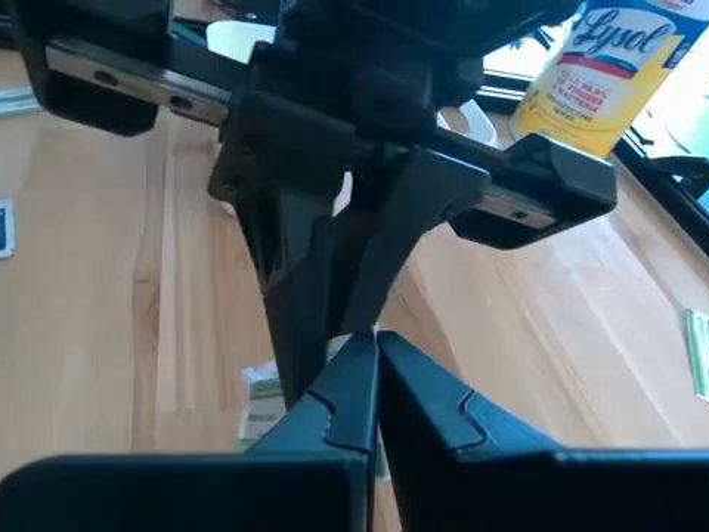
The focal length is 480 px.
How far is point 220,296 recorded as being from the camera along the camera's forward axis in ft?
0.938

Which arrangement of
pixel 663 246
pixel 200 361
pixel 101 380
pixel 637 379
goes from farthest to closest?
pixel 663 246 > pixel 637 379 > pixel 200 361 > pixel 101 380

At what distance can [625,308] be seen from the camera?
384mm

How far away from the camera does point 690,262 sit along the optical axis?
0.457 meters

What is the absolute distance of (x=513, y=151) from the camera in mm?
157

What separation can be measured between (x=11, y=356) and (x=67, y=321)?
30 millimetres

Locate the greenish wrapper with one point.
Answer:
[260,398]

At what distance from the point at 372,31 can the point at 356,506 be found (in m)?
0.127

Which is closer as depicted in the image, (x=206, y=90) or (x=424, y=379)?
(x=424, y=379)

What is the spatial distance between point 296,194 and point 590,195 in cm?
9.4

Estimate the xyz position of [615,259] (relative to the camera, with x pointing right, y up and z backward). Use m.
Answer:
(0.228, 0.006, -0.427)

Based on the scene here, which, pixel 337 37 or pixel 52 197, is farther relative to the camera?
pixel 52 197

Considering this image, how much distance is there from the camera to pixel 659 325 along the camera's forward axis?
1.252ft

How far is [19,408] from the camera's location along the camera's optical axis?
0.699 ft

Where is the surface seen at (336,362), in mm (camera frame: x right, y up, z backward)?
(-3, -18, -87)

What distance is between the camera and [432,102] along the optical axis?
0.466 feet

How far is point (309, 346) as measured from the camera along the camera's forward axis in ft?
0.407

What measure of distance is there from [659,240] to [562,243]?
0.400 ft
